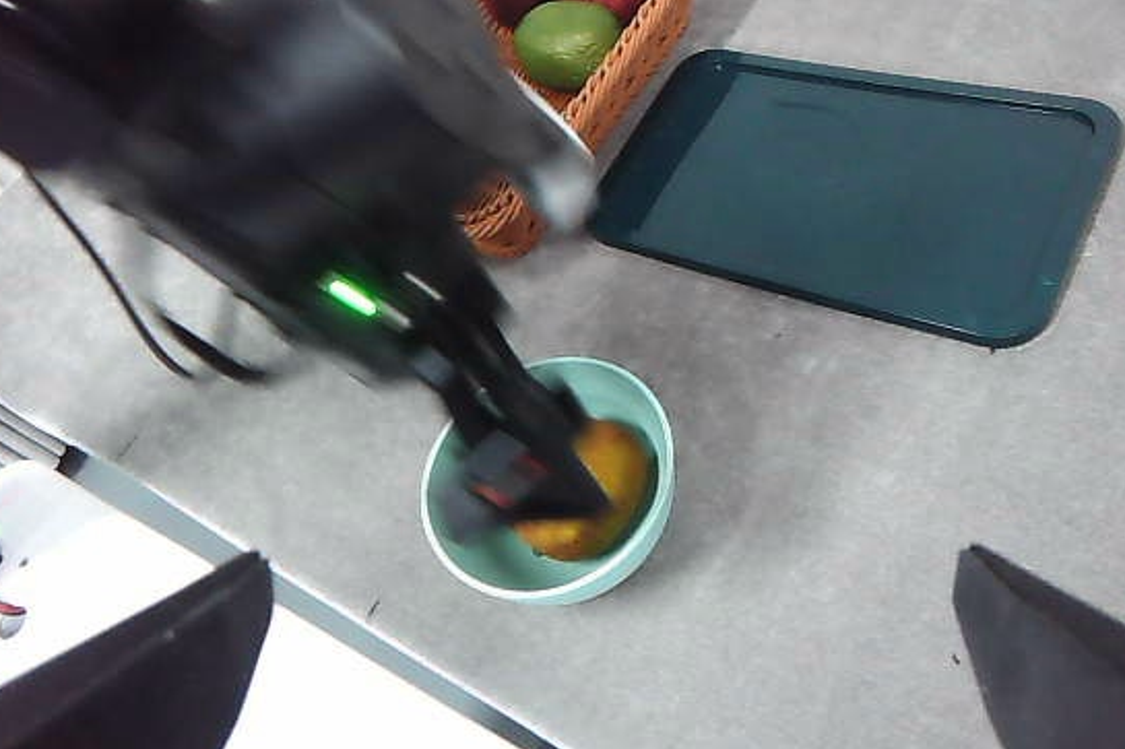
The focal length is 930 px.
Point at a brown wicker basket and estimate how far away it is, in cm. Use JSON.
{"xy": [618, 67], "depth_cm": 54.9}
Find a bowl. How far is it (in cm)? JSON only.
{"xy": [515, 568], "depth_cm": 42.9}
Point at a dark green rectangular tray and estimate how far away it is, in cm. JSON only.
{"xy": [865, 192], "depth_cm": 51.6}
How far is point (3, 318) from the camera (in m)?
0.68
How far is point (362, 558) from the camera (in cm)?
48.4
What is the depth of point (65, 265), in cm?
69.6
